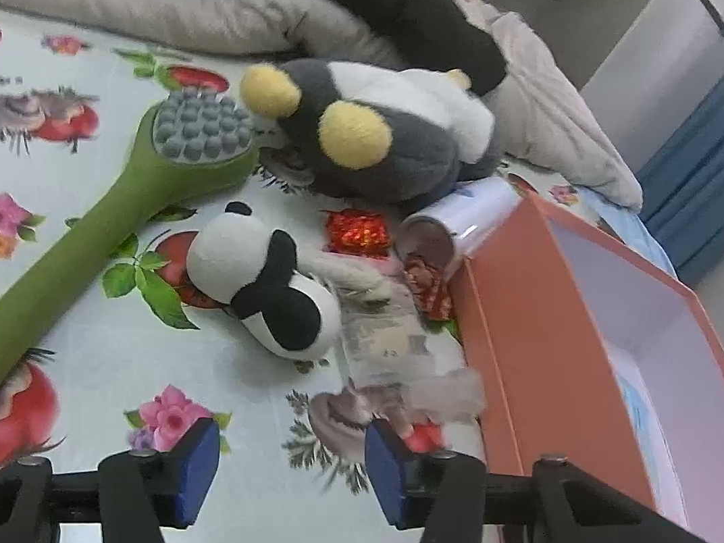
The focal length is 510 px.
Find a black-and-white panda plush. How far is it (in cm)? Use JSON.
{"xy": [244, 261], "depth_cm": 30.0}
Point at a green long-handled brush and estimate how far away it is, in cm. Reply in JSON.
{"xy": [191, 148], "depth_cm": 34.9}
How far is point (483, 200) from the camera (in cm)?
47.2
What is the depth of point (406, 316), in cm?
36.2
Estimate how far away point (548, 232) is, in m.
0.342
